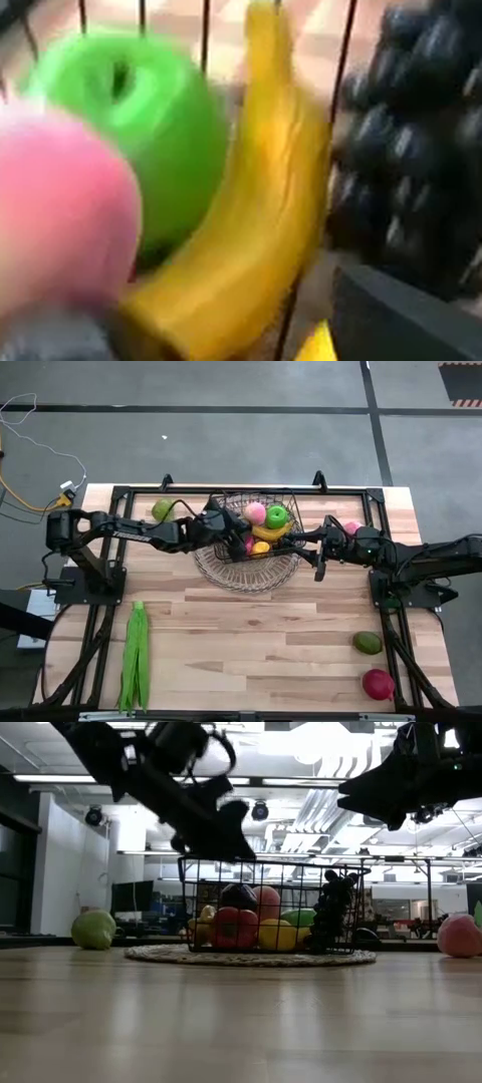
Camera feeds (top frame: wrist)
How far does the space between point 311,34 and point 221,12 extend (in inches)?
1.95

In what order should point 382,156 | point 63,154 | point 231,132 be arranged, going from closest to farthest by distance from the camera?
1. point 63,154
2. point 382,156
3. point 231,132

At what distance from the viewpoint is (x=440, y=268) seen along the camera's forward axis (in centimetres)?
24.1

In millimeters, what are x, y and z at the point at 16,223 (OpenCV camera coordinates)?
(-52, 10, 162)

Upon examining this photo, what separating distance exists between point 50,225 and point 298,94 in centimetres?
11.9

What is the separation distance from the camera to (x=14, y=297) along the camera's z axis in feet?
0.522

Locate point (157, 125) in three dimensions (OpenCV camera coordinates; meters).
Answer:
(-0.028, -0.018, 0.235)

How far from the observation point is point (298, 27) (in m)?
0.383

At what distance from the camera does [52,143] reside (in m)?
0.174

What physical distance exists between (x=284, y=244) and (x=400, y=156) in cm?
4.7

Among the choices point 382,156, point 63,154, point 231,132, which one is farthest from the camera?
point 231,132

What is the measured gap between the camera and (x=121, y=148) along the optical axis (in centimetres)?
22.8

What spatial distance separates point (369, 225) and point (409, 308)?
15.2 centimetres

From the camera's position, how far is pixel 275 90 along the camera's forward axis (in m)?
0.255

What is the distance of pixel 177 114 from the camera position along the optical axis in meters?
0.239

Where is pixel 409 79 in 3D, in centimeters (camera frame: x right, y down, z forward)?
(4.6, -2.9, 22.0)

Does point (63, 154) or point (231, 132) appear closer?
point (63, 154)

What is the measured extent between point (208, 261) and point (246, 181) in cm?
3.1

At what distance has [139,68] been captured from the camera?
244mm

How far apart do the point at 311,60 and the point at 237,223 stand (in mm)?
148

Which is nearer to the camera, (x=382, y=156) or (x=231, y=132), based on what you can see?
(x=382, y=156)

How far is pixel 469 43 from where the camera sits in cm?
20.7
